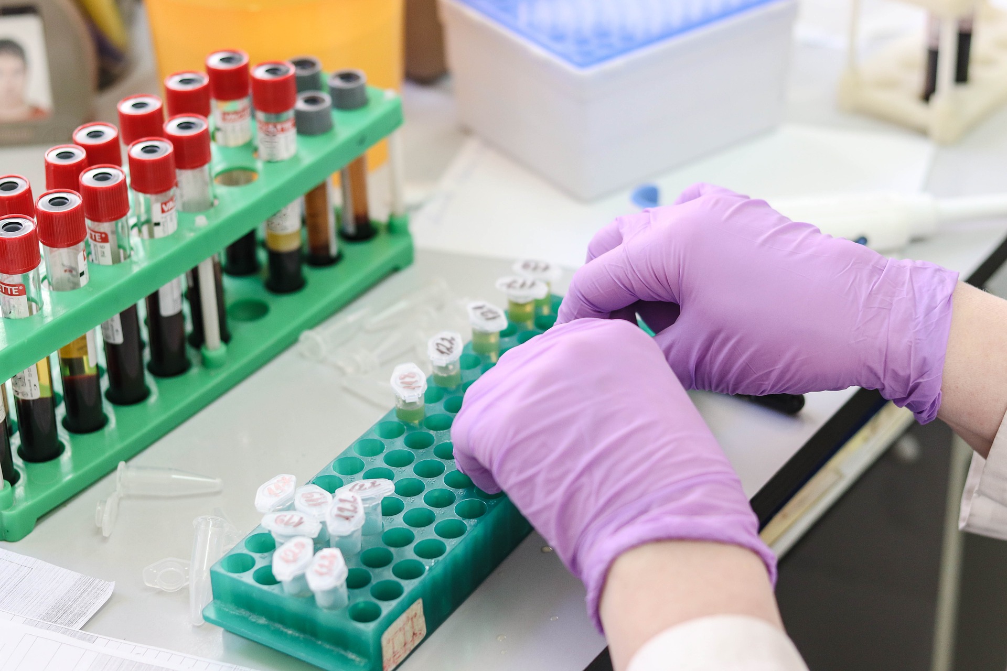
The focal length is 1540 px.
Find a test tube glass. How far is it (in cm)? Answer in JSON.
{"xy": [111, 252], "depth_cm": 65.5}
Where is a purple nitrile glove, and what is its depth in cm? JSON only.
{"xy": [768, 302], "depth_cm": 64.4}
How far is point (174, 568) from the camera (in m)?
0.625
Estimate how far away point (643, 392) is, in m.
0.592
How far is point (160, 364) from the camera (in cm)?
70.9
